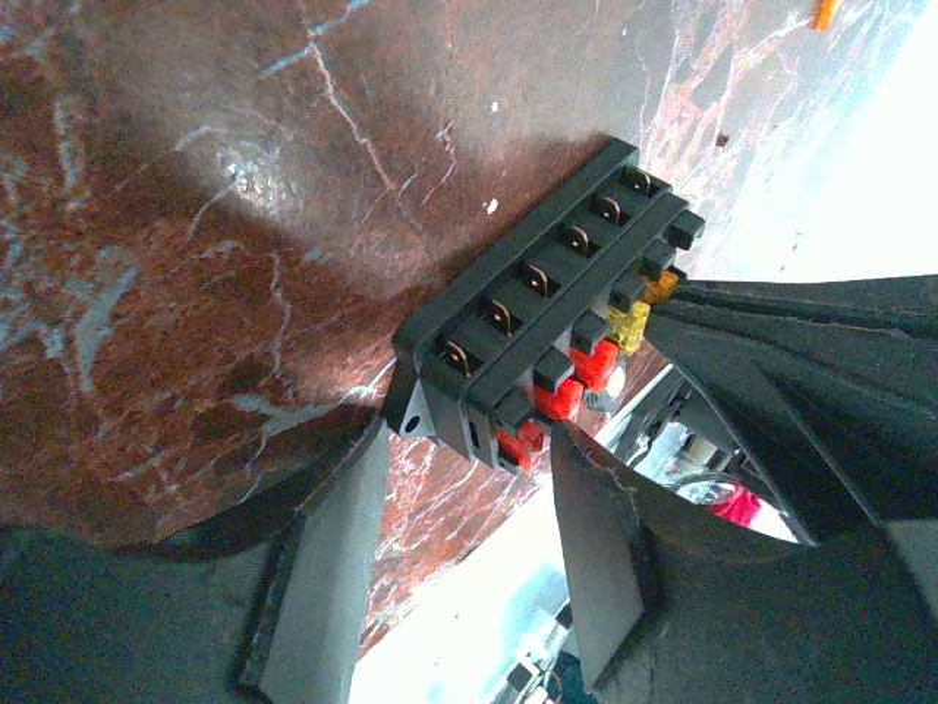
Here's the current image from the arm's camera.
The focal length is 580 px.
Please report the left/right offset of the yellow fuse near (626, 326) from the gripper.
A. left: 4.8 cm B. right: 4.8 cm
B. right: 4.8 cm

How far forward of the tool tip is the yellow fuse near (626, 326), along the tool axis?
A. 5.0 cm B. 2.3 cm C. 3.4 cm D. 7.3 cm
B. 2.3 cm

